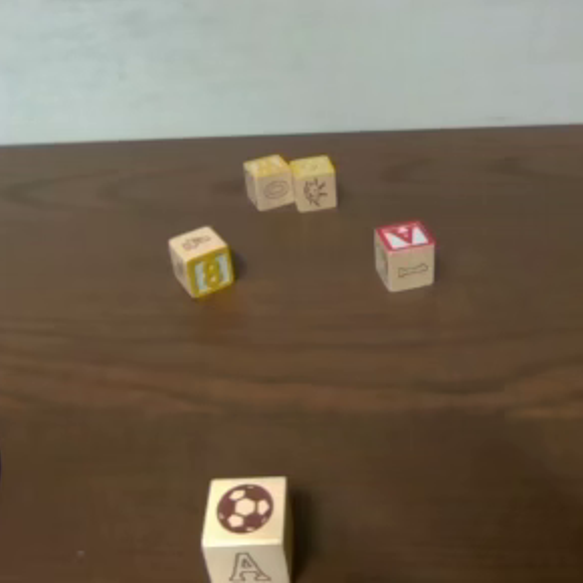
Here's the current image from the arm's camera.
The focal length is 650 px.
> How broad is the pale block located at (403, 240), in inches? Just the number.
1.3
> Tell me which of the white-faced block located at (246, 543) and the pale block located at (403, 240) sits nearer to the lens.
white-faced block
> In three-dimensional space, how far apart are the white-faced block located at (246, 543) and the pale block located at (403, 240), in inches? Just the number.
7.9
